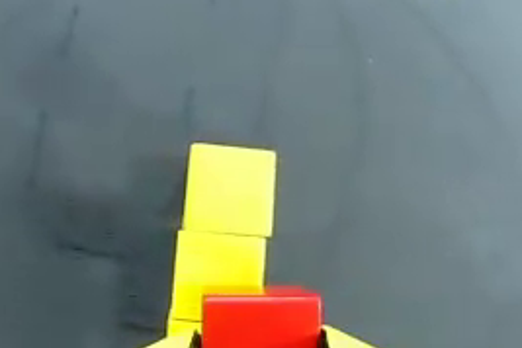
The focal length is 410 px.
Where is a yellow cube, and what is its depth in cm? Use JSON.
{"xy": [231, 178], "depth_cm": 14.4}
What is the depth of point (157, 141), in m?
0.229
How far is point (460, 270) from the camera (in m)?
0.254
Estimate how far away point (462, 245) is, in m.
0.257
